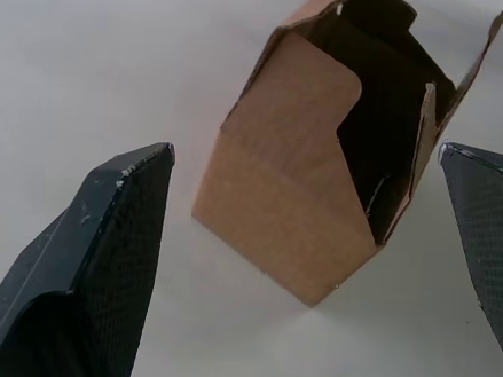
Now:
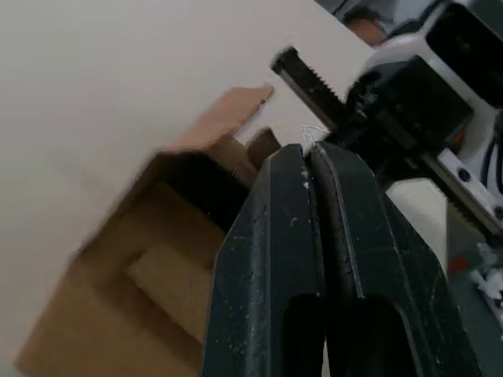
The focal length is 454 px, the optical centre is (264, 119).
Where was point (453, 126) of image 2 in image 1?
moved
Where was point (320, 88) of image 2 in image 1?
moved
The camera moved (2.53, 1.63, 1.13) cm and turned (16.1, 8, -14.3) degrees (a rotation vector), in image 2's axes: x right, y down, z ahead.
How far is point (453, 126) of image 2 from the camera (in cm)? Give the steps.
In image 1: it moved, so can't triangulate
Depth by eye ≈ 16.8 cm
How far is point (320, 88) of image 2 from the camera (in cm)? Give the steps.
In image 1: it moved, so can't triangulate
Depth by eye ≈ 18.8 cm
